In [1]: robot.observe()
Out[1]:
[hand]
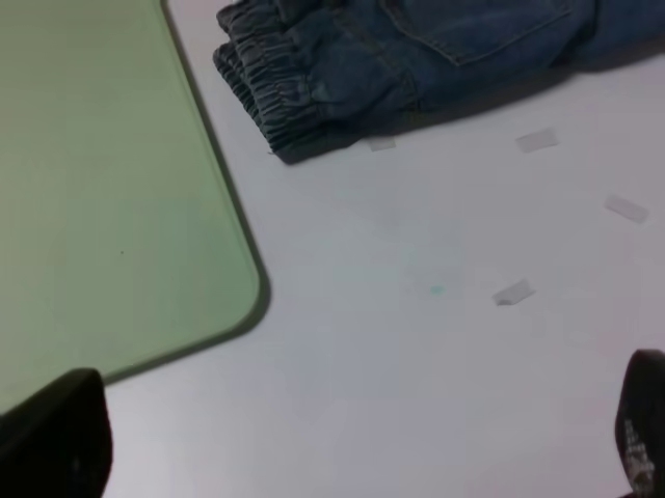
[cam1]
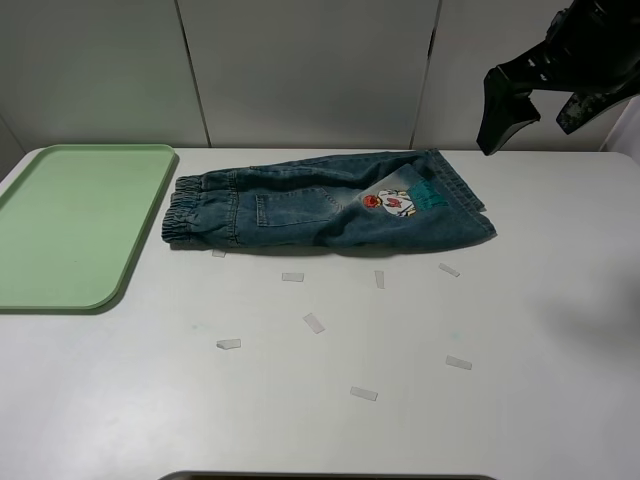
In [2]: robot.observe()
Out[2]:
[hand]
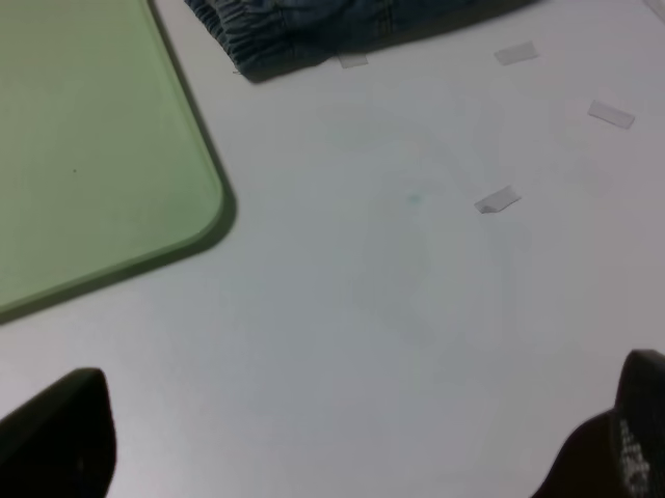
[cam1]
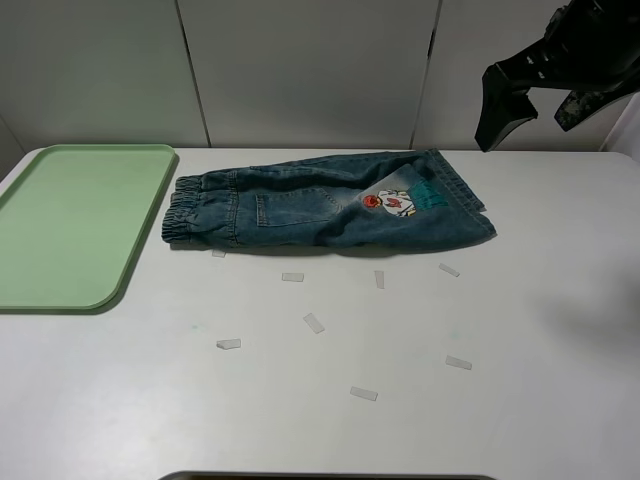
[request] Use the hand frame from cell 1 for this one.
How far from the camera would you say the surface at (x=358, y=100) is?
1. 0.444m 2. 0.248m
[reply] 1
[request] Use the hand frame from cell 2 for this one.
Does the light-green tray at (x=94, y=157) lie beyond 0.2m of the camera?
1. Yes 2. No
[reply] 1
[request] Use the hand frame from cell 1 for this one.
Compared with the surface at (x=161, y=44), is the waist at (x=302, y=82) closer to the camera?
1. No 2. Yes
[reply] 2
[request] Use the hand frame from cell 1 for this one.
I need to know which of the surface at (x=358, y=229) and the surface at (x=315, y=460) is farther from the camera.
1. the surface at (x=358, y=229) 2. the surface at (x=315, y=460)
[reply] 1
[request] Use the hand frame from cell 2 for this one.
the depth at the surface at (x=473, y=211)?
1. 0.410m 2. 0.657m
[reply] 1
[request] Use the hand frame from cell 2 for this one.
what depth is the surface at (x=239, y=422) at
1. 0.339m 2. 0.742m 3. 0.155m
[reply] 1
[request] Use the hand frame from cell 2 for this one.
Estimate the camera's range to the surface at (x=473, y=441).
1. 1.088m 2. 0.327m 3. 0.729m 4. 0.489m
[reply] 2
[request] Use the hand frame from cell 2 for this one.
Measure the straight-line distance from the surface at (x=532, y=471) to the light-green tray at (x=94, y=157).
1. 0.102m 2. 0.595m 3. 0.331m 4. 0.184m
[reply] 3
